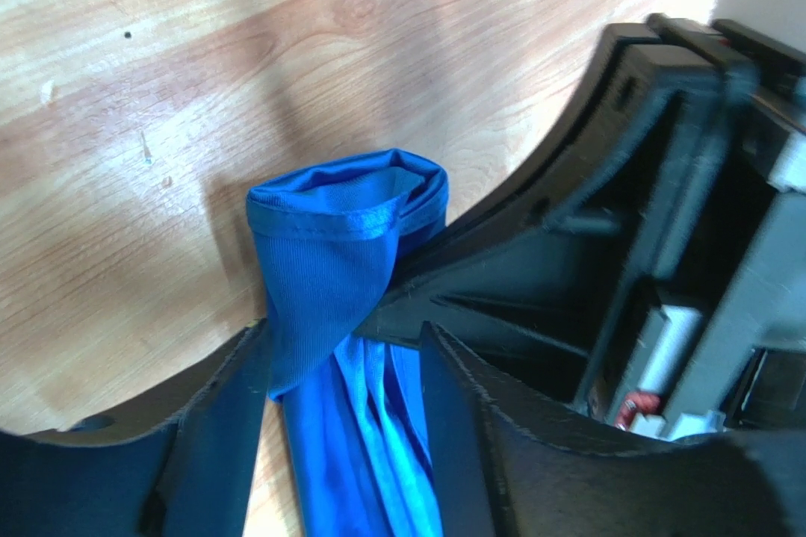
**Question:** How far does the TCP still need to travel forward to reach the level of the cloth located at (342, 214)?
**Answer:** 0.6 in

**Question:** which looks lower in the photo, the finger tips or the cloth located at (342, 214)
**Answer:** the finger tips

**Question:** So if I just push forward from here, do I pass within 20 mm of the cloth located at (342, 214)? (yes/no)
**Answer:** no

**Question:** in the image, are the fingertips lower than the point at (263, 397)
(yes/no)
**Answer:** no

